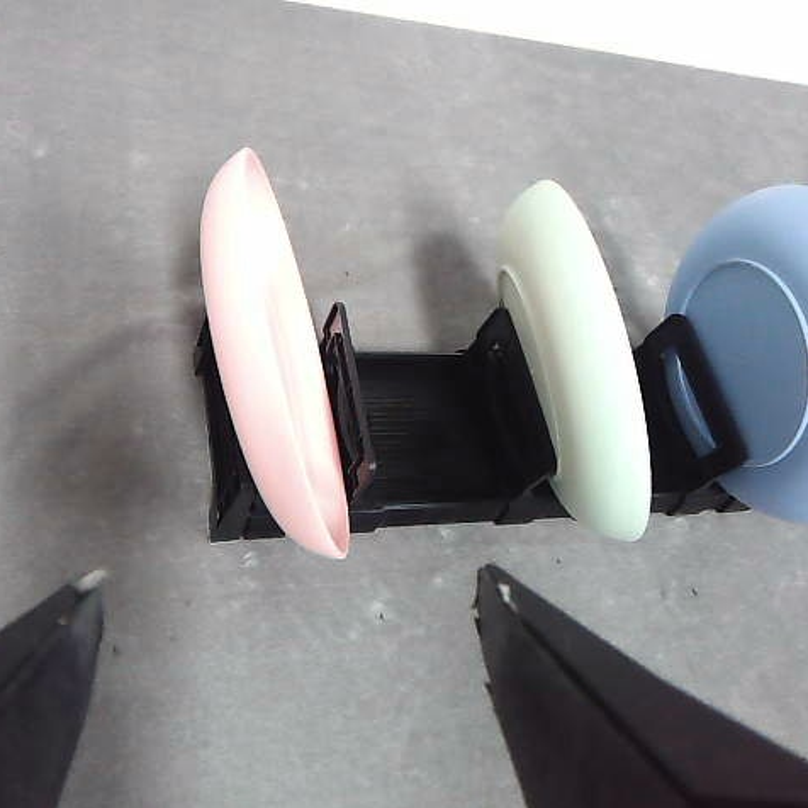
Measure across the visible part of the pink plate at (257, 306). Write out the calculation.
True size: about 16.4 cm
Edges: (229, 162), (305, 546)
Size in the image = sqrt((305 - 229)^2 + (546 - 162)^2) = 391 px
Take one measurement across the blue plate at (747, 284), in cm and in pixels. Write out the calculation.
True size: about 18.1 cm
Edges: (744, 197), (744, 501)
Size in the image = 501 - 197 = 304 px
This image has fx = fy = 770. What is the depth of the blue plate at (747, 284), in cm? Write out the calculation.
Distance = focal length * true size / size in the image = 770 * 18.1 / 304 = 45.8 cm
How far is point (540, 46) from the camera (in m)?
0.739
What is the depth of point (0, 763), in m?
0.089
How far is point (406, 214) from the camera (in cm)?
58.8
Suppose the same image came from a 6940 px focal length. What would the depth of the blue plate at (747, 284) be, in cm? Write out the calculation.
Distance = focal length * true size / size in the image = 6940 * 18.1 / 304 = 413.2 cm
